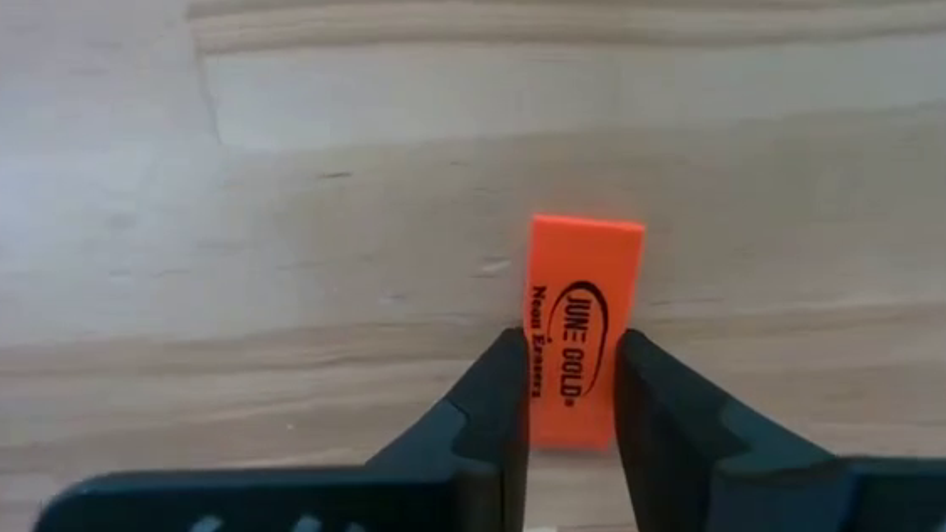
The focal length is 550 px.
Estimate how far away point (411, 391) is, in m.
0.109
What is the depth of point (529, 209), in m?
0.098
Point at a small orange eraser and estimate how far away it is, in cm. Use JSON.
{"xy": [583, 320], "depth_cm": 9.9}
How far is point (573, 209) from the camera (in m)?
0.098
